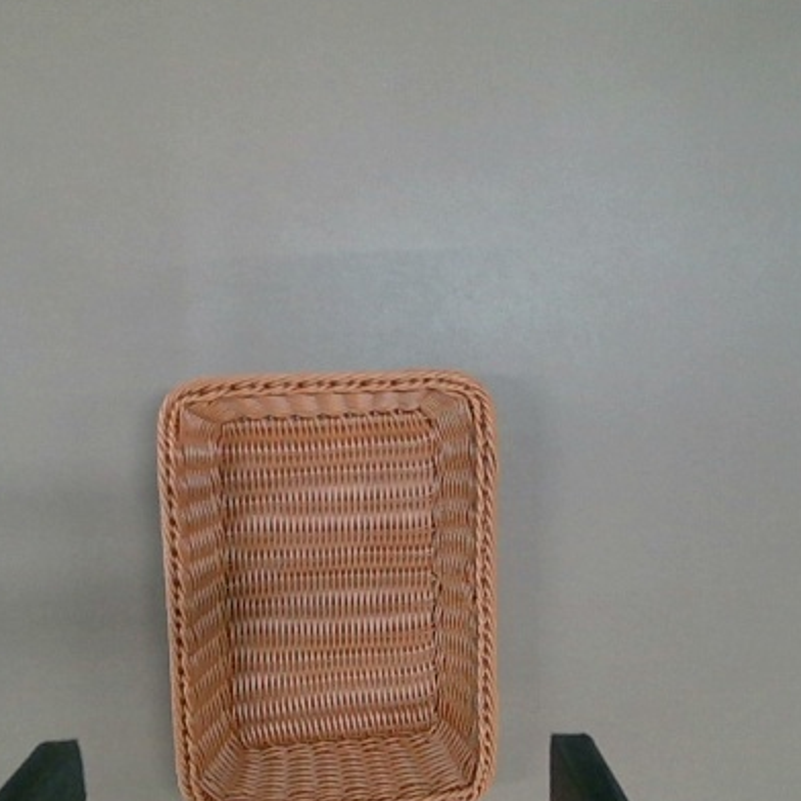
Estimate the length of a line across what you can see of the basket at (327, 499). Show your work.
Physical size ≈ 24.2 cm
Edge pixels: (169, 602), (493, 588)
Size in pixels = √((493 − 169)² + (602 − 588)²) = 324 px
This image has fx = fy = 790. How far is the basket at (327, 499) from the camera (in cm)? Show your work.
Depth = focal length × physical size / size in pixels = 790 × 24.2 / 324 = 59.0 cm
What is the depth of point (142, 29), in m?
0.580
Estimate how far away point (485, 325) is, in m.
0.620
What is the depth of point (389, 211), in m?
0.605
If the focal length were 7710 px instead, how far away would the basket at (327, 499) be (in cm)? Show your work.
Depth = focal length × physical size / size in pixels = 7710 × 24.2 / 324 = 575.9 cm
